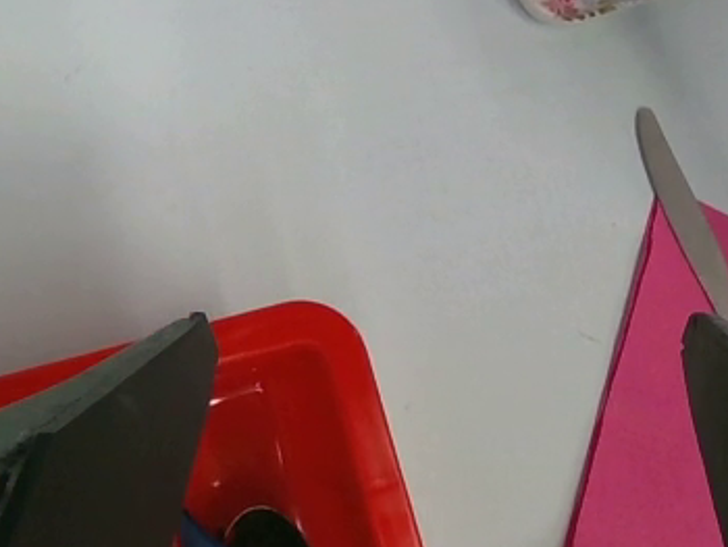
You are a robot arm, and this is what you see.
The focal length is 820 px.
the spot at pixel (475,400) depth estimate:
13 in.
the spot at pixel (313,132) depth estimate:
13 in.
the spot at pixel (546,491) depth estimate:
13 in.
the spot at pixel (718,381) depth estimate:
5 in.
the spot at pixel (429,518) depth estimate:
13 in.
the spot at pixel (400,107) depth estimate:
14 in.
